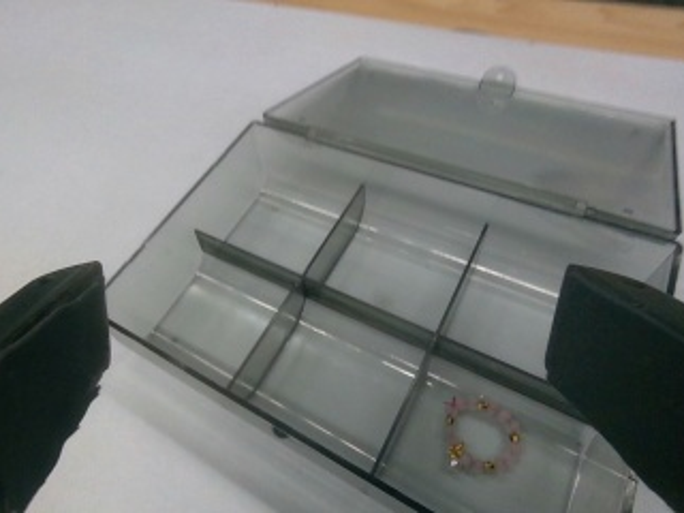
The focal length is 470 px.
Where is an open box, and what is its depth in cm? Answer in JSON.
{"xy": [340, 266], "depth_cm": 22.7}
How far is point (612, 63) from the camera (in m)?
0.28
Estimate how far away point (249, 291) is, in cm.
22.3
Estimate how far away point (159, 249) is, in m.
0.20
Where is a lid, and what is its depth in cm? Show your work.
Position in the image: (492, 144)
Opposite edges: (308, 86), (677, 181)
Span in pixels = sqrt((677 - 308)**2 + (181 - 86)**2) = 381 px
Physical span ~ 20.7 cm
Depth = focal length * physical span / span in pixels = 470 * 20.7 / 381 = 25.5 cm
